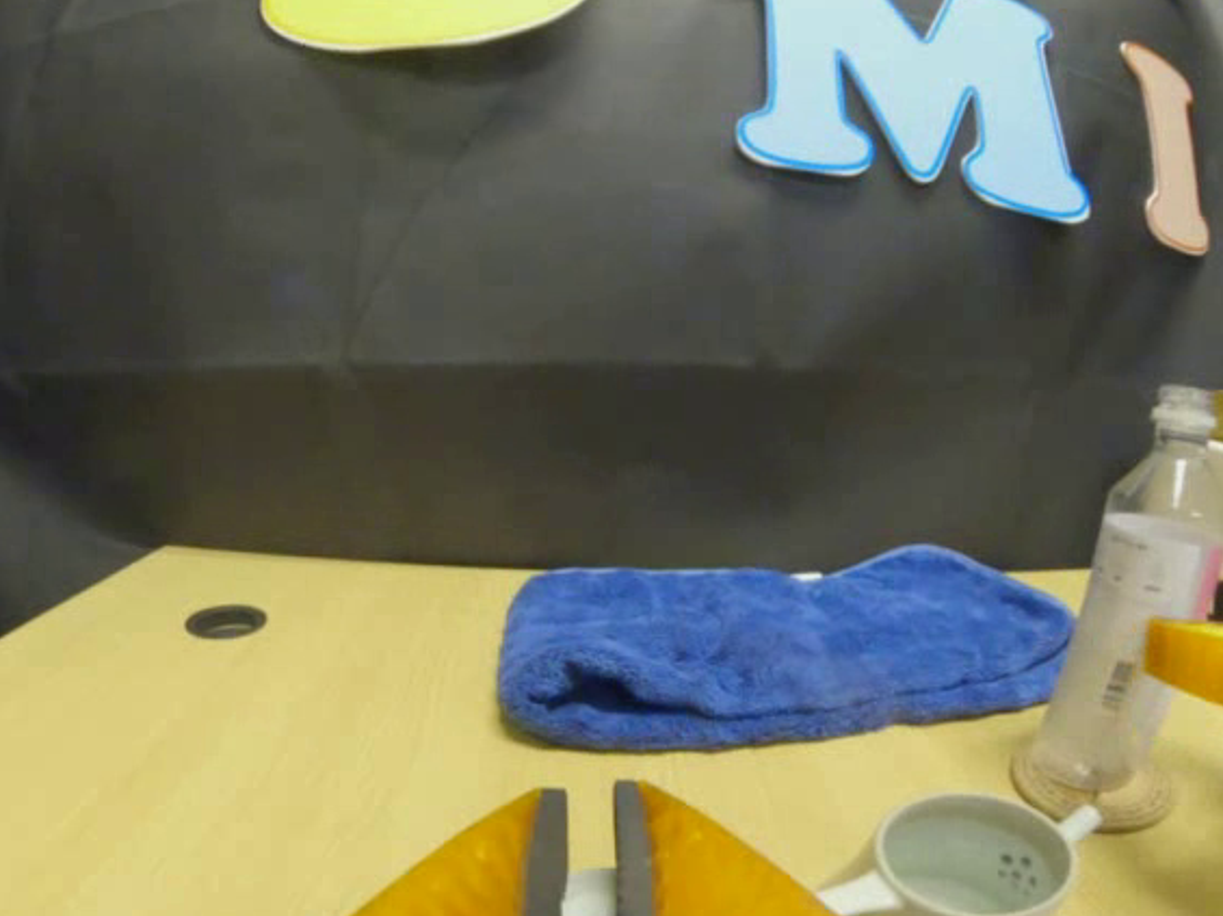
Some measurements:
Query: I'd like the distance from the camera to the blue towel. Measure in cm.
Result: 34.2 centimetres
